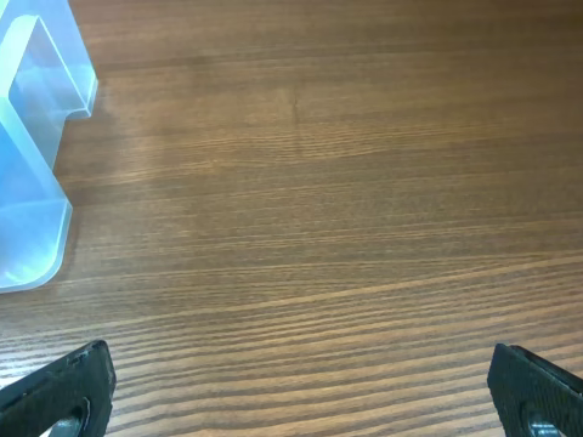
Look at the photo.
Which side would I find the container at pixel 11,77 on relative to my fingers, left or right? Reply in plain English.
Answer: Easy: left.
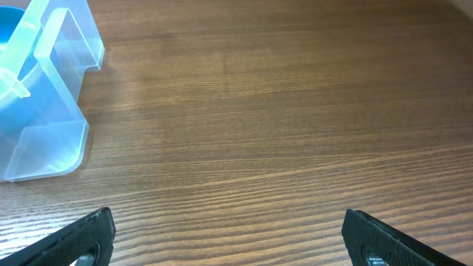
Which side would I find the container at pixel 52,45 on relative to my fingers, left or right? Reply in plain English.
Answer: Easy: left.
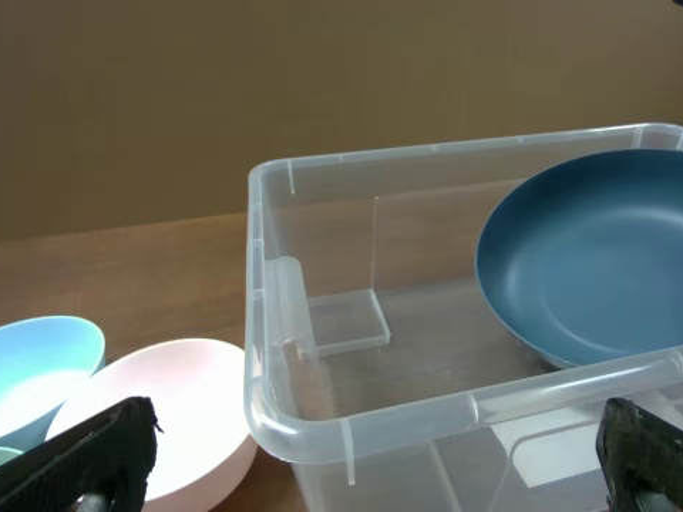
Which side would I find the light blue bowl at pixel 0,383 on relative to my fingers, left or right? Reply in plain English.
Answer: Easy: left.
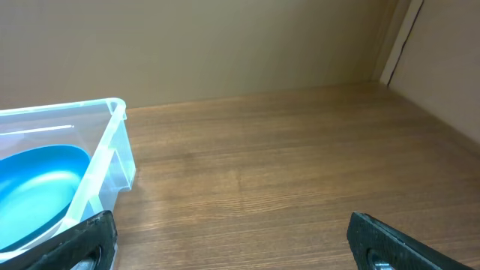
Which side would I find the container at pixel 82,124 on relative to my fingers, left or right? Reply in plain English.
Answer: Easy: left.
